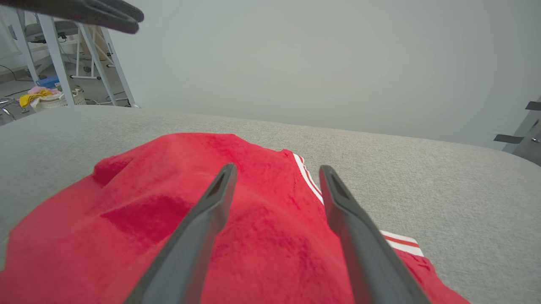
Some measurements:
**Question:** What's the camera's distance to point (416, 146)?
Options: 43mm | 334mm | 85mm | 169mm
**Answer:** 334mm

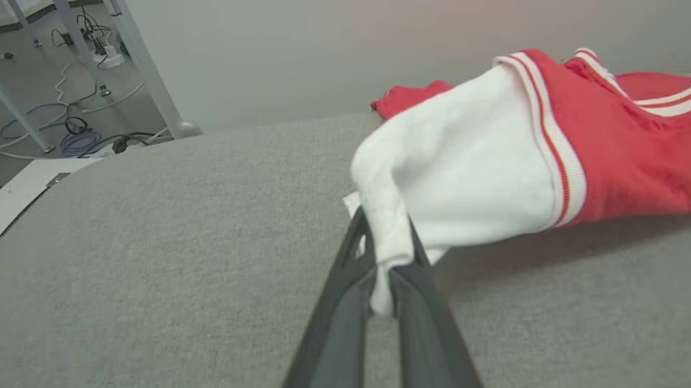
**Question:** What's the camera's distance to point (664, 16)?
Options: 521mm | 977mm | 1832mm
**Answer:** 521mm

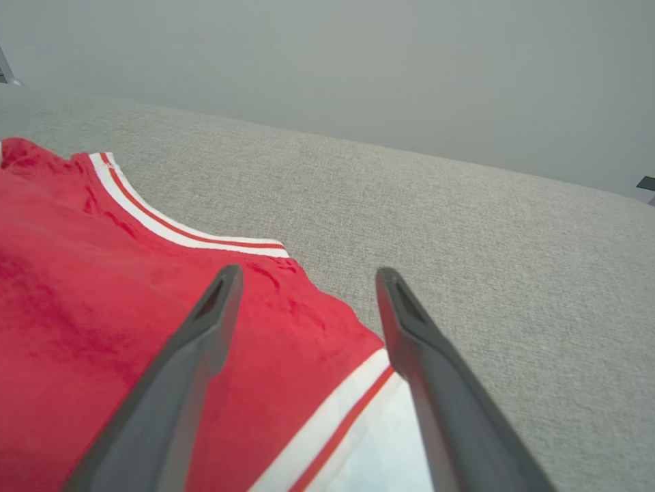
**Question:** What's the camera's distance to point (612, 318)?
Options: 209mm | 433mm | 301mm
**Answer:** 209mm

